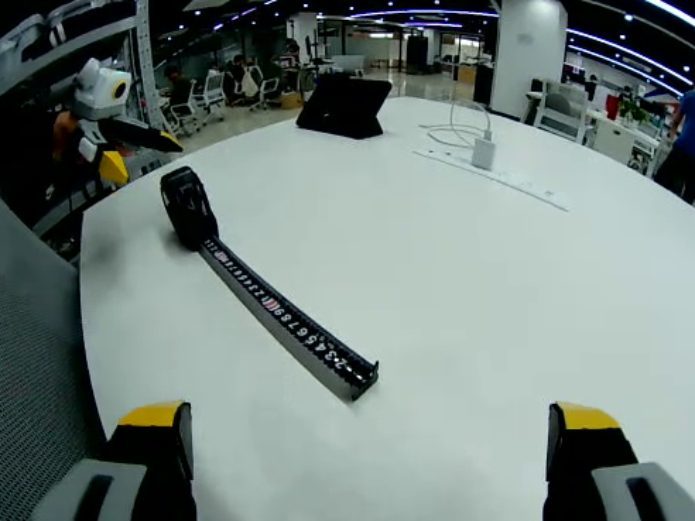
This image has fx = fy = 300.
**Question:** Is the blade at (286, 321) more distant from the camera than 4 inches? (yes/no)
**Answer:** Yes

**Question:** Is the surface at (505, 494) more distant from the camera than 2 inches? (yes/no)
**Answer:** Yes

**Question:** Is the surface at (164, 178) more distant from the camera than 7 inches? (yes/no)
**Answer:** Yes

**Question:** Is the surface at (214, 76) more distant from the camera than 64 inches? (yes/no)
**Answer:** Yes

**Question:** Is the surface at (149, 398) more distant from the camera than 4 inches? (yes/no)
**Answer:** Yes

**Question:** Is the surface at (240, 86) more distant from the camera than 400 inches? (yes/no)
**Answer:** No

